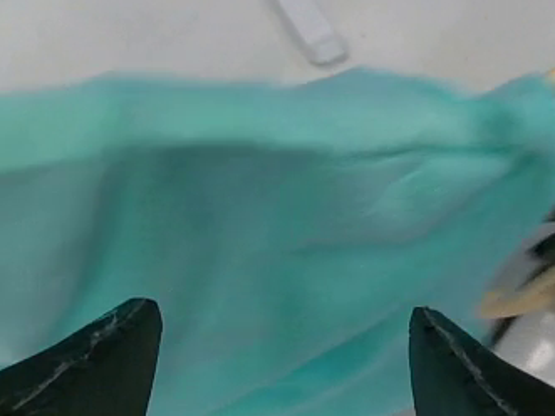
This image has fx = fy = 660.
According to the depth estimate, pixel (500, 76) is 23.9 inches from the camera.
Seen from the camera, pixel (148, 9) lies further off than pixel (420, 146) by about 17.6 inches.
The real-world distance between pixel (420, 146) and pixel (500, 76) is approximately 19.3 inches.
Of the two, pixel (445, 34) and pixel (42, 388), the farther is pixel (445, 34).
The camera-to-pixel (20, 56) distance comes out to 23.1 inches.
